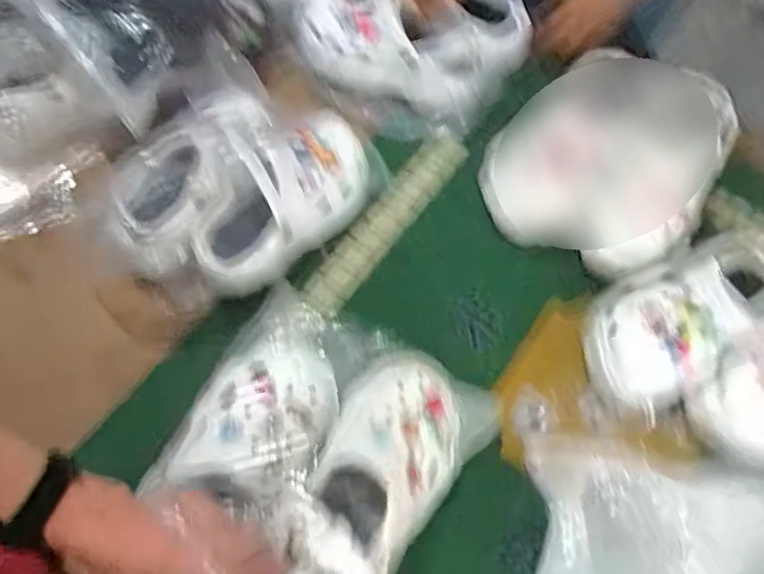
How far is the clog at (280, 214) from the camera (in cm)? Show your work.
Edges: (194, 263), (359, 137)
Real size ≈ 24.1 cm
Apparent size = √((359 − 194)² + (263 − 137)²) = 208 px
Focal length ≈ 590 px
Distance from the camera = focal length × real size / apparent size = 590 × 24.1 / 208 = 68.4 cm
